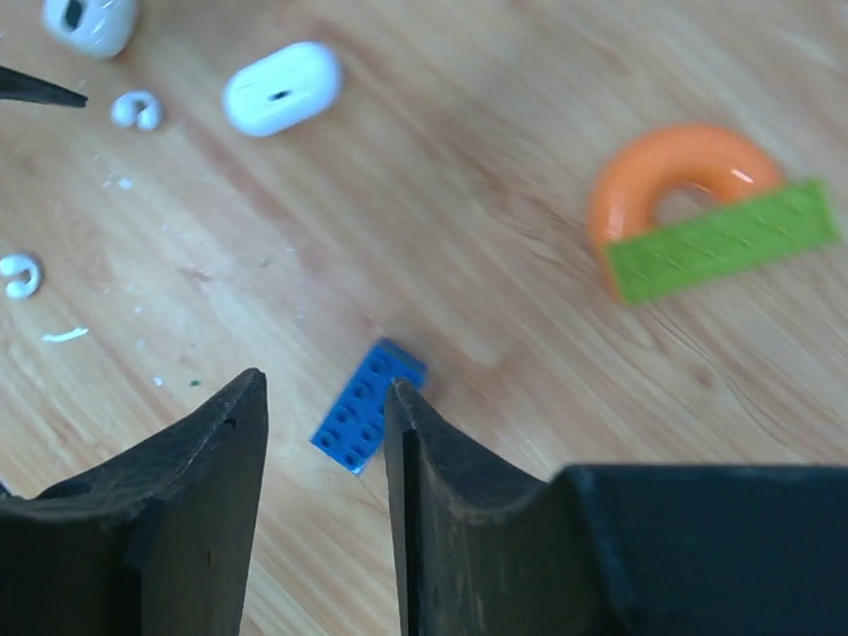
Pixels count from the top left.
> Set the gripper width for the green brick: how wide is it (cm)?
3
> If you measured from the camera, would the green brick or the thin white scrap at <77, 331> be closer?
green brick
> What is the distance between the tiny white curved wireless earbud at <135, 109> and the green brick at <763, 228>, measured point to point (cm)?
35
